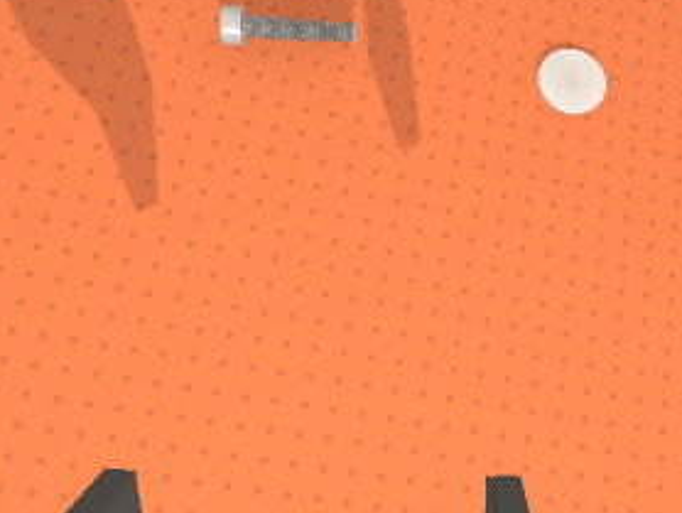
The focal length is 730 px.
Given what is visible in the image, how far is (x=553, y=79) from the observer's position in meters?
0.255

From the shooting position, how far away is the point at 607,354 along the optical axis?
23.0 cm

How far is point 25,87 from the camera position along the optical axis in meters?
0.255

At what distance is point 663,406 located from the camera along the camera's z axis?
0.740 ft

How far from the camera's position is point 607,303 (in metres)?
0.235

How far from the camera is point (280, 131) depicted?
0.824ft

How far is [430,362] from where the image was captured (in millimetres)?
230

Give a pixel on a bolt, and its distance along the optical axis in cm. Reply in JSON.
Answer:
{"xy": [278, 28], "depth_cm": 25.1}

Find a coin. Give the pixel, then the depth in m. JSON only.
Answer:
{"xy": [572, 82], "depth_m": 0.255}
